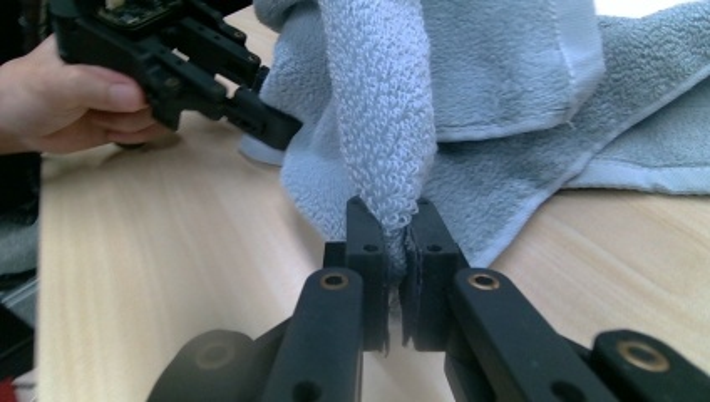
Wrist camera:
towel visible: 1
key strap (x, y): no key strap in this image
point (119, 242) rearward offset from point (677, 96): 6.1 cm
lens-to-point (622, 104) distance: 16.4 cm
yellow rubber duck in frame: 0
